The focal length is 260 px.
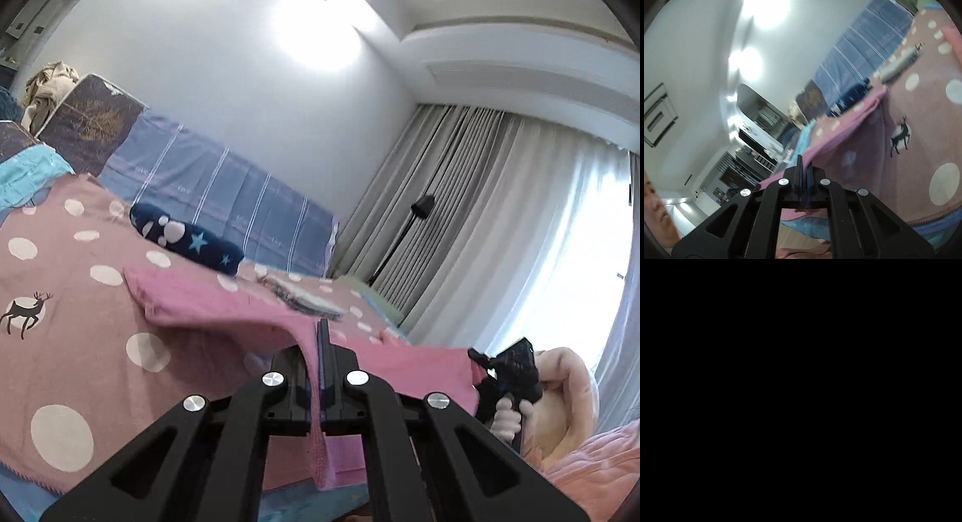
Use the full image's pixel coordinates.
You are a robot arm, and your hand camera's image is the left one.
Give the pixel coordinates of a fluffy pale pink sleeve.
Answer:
(571, 392)

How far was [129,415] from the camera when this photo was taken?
17.1cm

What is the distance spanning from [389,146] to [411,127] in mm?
297

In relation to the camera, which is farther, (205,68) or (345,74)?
(345,74)

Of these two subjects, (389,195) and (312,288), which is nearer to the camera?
(312,288)

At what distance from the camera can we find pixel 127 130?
2.929 feet

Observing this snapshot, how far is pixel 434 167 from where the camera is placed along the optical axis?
5.669ft

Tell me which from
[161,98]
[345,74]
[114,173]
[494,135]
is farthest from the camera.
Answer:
[345,74]

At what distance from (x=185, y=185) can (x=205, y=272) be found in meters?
0.72

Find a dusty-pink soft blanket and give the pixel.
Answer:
[67,282]

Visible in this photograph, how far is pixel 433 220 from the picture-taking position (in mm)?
1600

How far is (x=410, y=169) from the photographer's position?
6.137 feet

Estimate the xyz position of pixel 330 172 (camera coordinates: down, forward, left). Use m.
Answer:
(-0.665, 1.862, -0.078)

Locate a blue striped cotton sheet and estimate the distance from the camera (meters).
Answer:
(218, 185), 1.246 meters

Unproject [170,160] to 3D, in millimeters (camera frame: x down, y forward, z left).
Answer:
(-505, 1069, 747)

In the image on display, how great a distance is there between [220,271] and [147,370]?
0.47 metres

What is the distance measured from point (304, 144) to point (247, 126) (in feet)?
1.44

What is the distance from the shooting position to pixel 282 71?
53.37 inches

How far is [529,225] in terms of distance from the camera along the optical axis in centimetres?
112.8

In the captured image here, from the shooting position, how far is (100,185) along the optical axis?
0.64 metres
